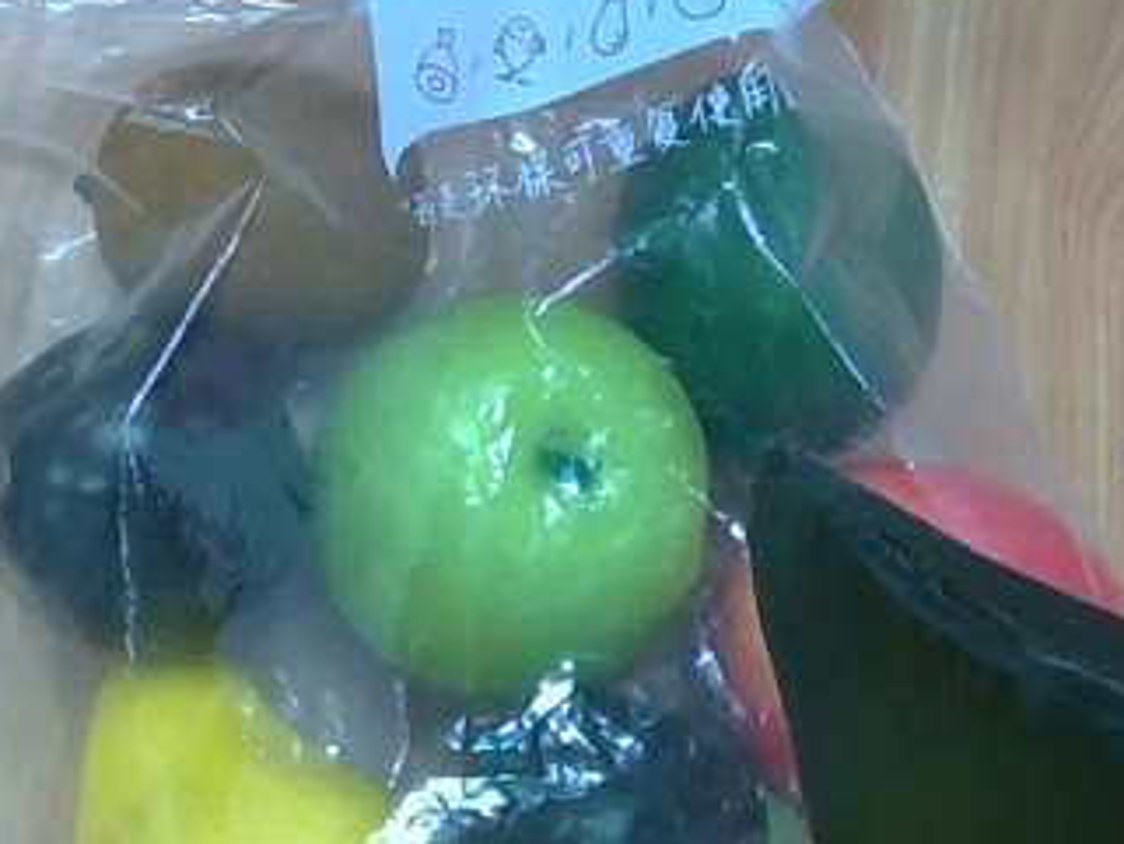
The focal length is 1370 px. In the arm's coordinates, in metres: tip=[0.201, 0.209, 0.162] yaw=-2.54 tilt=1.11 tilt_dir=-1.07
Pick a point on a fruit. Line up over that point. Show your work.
Fruit: pixel (505, 453)
Spot straight below the gripper: (252, 541)
Gap right in the picture: about 0.042 m
Gap up in the picture: about 0.015 m
Picture right, in the arm's axes = (cos(yaw), sin(yaw)) = (cos(-2.54), sin(-2.54)) = (-0.824, -0.566)
Picture up, in the arm's axes = (-sin(yaw), cos(yaw)) = (0.566, -0.824)
Move = gap right * picture right + gap up * picture up = 0.042 * (-0.824, -0.566) + 0.015 * (0.566, -0.824) = (-0.026, -0.036) m
Goal = tip + move = (0.201, 0.209) + (-0.026, -0.036) = (0.175, 0.173) m
Length of the move = sqrt((-0.026)^2 + (-0.036)^2) = 0.044 m
Lined up before moving (within 0.02 m)? 0.044 >= 0.02, so no
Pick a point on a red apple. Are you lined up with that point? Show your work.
Red apple: pixel (989, 516)
Spot straight below the gripper: (252, 541)
Gap right in the picture: about 0.138 m
Gap up in the picture: about 0.006 m
Picture right, in the arm's axes = (cos(yaw), sin(yaw)) = (cos(-2.54), sin(-2.54)) = (-0.824, -0.566)
Picture up, in the arm's axes = (-sin(yaw), cos(yaw)) = (0.566, -0.824)
Move = gap right * picture right + gap up * picture up = 0.138 * (-0.824, -0.566) + 0.006 * (0.566, -0.824) = (-0.110, -0.083) m
Goal = tip + move = (0.201, 0.209) + (-0.110, -0.083) = (0.091, 0.126) m
Length of the move = sqrt((-0.110)^2 + (-0.083)^2) = 0.138 m
Lined up (within 0.02 m)? 0.138 >= 0.02, so no
